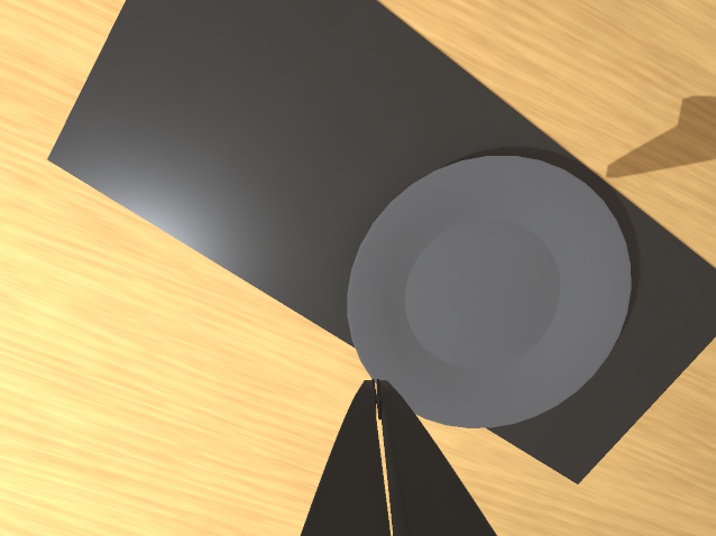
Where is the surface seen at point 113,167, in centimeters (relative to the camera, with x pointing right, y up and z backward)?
(-21.0, 8.6, -34.2)

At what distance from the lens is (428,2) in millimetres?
322

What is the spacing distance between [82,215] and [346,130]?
0.805ft

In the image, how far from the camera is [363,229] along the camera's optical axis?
36.2cm

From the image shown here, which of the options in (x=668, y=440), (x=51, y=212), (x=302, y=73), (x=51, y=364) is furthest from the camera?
(x=668, y=440)

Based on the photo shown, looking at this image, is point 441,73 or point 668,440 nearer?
point 441,73

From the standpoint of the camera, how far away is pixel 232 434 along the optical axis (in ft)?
1.349

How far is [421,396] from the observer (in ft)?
1.265

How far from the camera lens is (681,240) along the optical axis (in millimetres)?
378

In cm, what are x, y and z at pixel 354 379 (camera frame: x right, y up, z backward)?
(-0.4, -11.3, -40.1)

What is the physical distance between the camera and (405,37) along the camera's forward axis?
0.326m

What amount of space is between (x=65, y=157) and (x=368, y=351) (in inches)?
12.29

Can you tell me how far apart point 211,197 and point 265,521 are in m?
0.354

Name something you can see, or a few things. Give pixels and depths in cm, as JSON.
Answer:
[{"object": "plate", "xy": [489, 290], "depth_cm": 37.6}]

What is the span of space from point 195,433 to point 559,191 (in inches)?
16.52

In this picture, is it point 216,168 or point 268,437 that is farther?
point 268,437

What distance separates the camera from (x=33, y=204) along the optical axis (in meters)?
0.350

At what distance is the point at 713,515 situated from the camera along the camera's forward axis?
457 millimetres
